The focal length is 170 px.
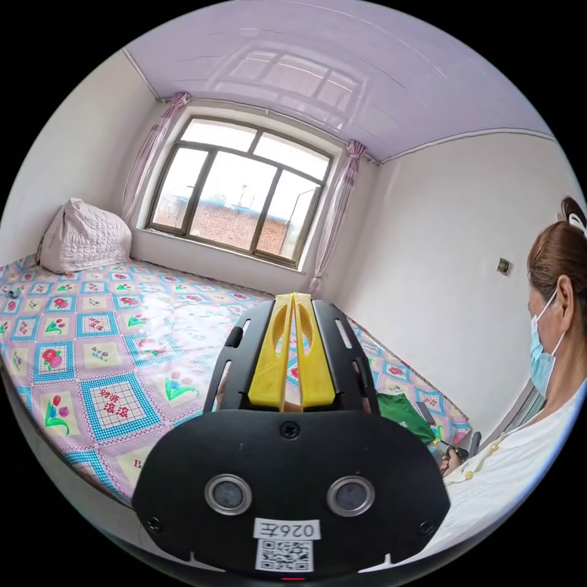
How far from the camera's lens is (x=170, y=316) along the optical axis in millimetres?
921

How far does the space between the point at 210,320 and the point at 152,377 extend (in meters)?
0.63

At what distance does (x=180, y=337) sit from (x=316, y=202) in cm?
231.8

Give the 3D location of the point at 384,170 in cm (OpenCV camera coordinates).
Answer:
(123.1, -179.8, 181.8)

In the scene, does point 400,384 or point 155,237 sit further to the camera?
point 155,237

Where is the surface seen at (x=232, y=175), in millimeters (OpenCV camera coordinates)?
(-865, -1657, 1865)

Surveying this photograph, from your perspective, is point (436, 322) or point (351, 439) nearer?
point (351, 439)

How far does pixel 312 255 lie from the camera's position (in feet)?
7.24

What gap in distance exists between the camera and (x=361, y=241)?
215.8 centimetres

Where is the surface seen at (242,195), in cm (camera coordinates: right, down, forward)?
(-73.2, -138.2, 199.5)

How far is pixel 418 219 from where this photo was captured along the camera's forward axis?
4.397 ft

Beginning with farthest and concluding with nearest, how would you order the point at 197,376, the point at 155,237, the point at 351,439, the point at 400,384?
the point at 155,237, the point at 400,384, the point at 197,376, the point at 351,439

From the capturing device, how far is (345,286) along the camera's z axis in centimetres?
237.3

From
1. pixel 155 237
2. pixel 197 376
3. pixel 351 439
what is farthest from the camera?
pixel 155 237

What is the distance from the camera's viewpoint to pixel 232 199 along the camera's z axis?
6.479ft

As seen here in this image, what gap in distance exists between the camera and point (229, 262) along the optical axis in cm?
195.7

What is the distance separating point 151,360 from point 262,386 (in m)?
0.81

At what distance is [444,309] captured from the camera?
1.04 meters

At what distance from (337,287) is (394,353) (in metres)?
1.25

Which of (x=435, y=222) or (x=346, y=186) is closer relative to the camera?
(x=435, y=222)

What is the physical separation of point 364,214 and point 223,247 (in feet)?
6.50

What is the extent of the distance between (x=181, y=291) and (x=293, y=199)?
1.88 meters

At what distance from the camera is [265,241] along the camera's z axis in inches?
90.10
